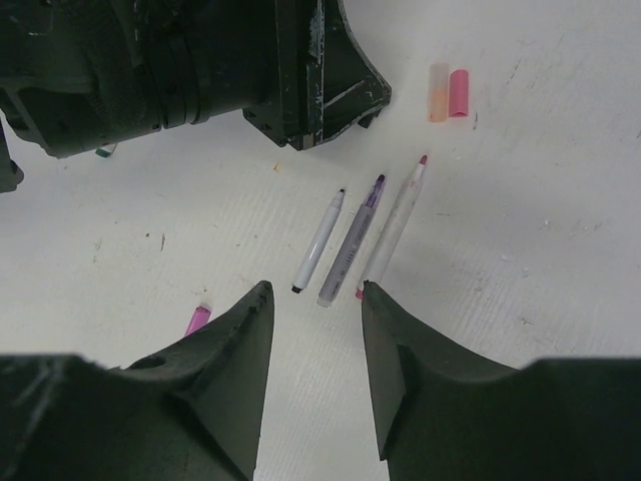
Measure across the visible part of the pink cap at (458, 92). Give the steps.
Real size ≈ 3.2 cm
Edges: (458, 69), (458, 116)
Size in the image = 116 − 69 = 47 px
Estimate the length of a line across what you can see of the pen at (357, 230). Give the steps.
Real size ≈ 10.7 cm
Edges: (322, 306), (383, 175)
Size in the image = √((383 − 322)² + (306 − 175)²) = 145 px
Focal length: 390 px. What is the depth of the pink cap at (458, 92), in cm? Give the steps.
Depth = focal length × real size / size in the image = 390 × 3.2 / 47 = 26.6 cm
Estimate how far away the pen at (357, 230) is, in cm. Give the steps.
Depth = focal length × real size / size in the image = 390 × 10.7 / 145 = 28.8 cm
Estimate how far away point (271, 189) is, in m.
0.309
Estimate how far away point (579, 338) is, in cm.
25.4
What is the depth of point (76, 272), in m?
0.354
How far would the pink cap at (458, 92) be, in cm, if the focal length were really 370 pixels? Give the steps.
Depth = focal length × real size / size in the image = 370 × 3.2 / 47 = 25.2 cm
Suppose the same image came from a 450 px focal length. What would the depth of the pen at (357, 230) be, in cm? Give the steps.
Depth = focal length × real size / size in the image = 450 × 10.7 / 145 = 33.2 cm
